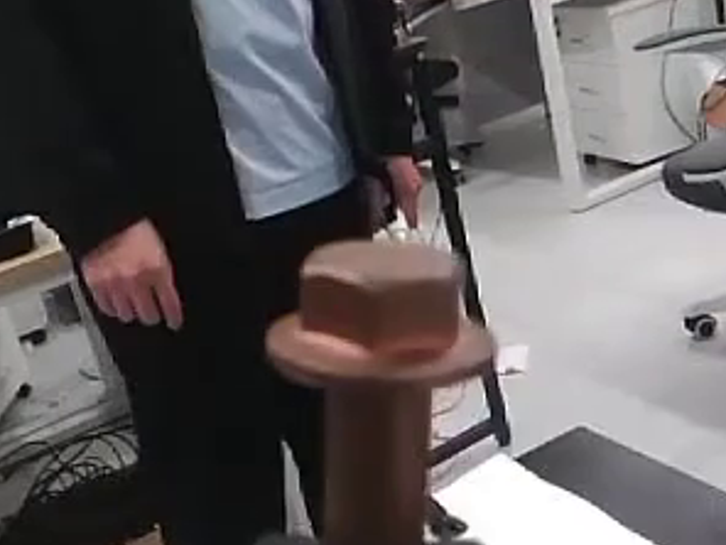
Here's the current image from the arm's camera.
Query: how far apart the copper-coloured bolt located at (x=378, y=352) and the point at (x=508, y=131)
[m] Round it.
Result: Just about 4.16 m.
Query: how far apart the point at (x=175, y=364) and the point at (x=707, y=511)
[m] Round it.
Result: Just about 0.68 m.
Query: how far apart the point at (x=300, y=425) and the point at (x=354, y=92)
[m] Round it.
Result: Just about 0.42 m.
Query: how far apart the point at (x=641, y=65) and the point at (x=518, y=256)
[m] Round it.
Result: Just about 0.69 m.
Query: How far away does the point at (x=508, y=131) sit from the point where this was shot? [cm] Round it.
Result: Around 420 cm.
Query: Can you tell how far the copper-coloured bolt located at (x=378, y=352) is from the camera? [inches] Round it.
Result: The camera is 4 in from the copper-coloured bolt located at (x=378, y=352).
